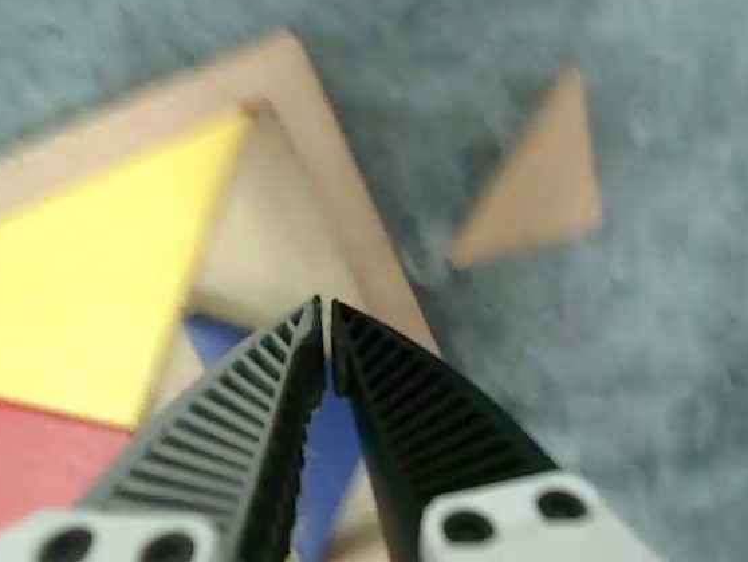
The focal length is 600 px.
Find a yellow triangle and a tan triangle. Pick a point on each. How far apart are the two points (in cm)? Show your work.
Yellow triangle: at (81, 282), depth ≈ 12.4 cm
Tan triangle: at (536, 187), depth ≈ 12.7 cm
Gap across the image ≈ 9.6 cm
Depth gap = 12.7 - 12.4 = 0.3 cm
Total distance = √(gap across the image² + depth gap²) = √(9.6² + 0.3²) = 9.6 cm
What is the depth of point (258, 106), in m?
0.12
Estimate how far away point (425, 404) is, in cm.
9.6
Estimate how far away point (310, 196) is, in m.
0.13
